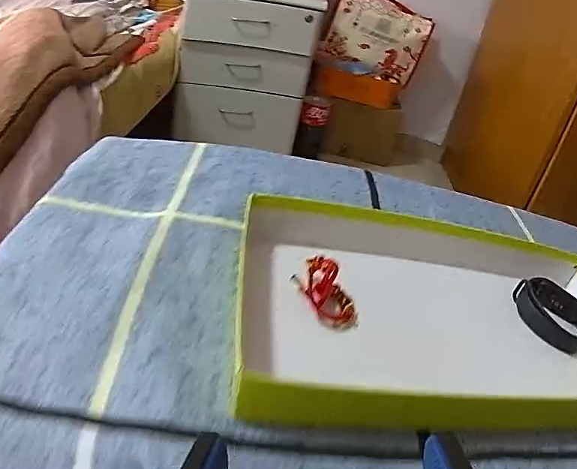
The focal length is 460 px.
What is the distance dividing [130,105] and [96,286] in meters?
0.920

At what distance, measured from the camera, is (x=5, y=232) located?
0.513 metres

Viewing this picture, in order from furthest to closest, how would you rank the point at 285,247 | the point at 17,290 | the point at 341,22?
the point at 341,22
the point at 285,247
the point at 17,290

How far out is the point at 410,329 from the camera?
0.864ft

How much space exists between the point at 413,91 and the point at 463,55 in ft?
0.844

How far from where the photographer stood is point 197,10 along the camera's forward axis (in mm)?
1180

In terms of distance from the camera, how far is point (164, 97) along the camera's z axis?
1342 mm

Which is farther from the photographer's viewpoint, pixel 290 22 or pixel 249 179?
pixel 290 22

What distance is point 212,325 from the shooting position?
0.241 metres

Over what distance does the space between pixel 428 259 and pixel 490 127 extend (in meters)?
1.260

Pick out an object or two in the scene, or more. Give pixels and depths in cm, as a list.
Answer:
- blue-grey covered table [29,331]: 21.2 cm

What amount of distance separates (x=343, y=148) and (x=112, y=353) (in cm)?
154.0

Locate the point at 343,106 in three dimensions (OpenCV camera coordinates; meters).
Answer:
(0.184, -0.454, 1.581)

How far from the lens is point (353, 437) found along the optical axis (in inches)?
7.73

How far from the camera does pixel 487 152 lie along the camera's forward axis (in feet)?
4.580

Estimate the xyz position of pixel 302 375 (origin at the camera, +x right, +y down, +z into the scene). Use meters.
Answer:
(0.006, 0.070, 0.222)

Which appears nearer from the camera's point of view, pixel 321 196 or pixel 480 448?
pixel 480 448

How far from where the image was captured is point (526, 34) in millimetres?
1196
